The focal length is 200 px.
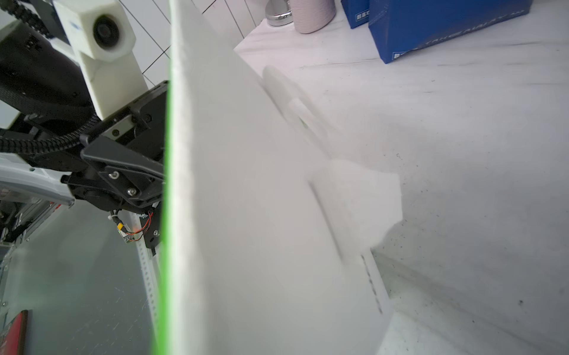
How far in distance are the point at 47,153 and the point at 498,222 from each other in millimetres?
499

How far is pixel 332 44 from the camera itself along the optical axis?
1.458ft

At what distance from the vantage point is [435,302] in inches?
8.22

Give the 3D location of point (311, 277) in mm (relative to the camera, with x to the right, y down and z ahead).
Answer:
(14, 37, 77)

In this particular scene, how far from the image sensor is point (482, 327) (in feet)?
0.622

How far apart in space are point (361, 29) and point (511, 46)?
24.5 centimetres

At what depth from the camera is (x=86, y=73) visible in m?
0.151

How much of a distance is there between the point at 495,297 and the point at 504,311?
0.45 inches

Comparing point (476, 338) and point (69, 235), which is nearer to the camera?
point (476, 338)

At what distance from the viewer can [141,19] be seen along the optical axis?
500 millimetres

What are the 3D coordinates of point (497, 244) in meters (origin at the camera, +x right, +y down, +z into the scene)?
(0.235, 0.066, 0.210)

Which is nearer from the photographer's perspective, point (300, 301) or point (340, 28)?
point (300, 301)

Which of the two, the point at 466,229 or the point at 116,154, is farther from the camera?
the point at 466,229

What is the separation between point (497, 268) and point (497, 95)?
0.218m

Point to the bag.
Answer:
[245,215]

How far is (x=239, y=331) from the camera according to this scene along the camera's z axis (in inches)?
2.50

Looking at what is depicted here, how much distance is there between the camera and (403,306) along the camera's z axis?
0.217 metres

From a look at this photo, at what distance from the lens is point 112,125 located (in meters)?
0.175
